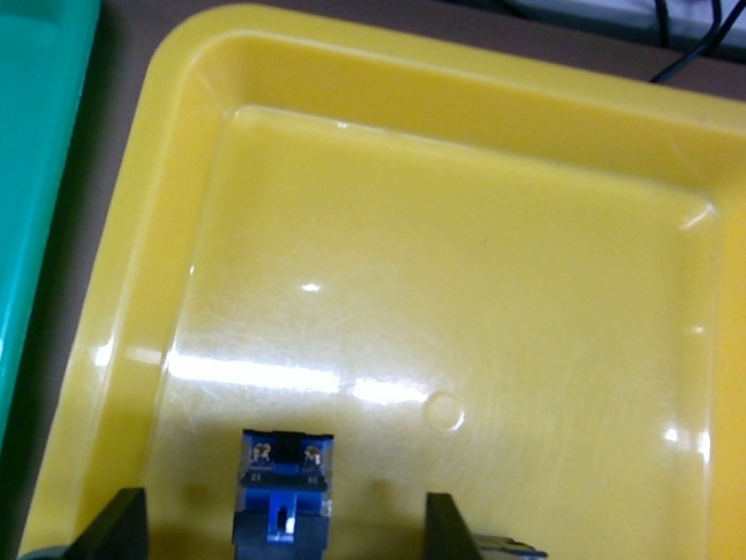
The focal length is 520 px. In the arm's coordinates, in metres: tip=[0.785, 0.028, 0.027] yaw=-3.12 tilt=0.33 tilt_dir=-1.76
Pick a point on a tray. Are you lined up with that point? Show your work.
Tray: pixel (451, 258)
Spot straight below the gripper: (290, 508)
Error right in the image ≈ 0.067 m
Error up in the image ≈ 0.092 m
Image right, in the arm's axes = (cos(yaw), sin(yaw)) = (cos(-3.12), sin(-3.12)) = (-1.000, -0.022)
Image up, in the arm's axes = (-sin(yaw), cos(yaw)) = (0.022, -1.000)
Move = error right × image right + error up × image up = 0.067 × (-1.000, -0.022) + 0.092 × (0.022, -1.000) = (-0.065, -0.093) m
Goal = tip + move = (0.785, 0.028) + (-0.065, -0.093) = (0.720, -0.065) m
Distance to move = √((-0.065)² + (-0.093)²) = 0.113 m
Lined up (within 0.02 m)? 0.113 ≥ 0.02, so no
